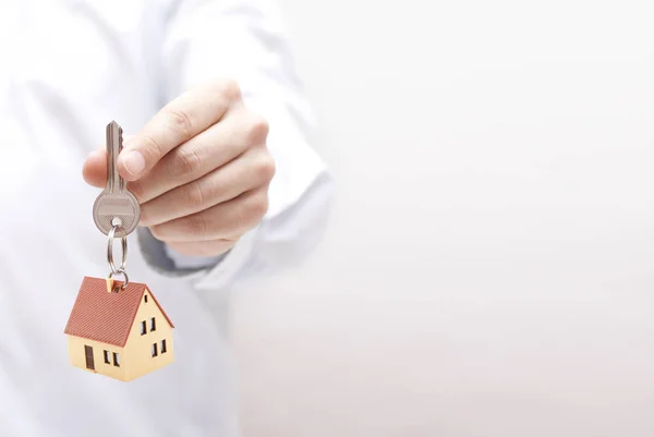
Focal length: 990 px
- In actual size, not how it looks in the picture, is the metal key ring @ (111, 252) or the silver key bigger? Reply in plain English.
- Probably the silver key.
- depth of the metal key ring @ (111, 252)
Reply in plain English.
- Looks like 0.496 metres.
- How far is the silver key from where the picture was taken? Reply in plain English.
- Depth: 0.497 metres.
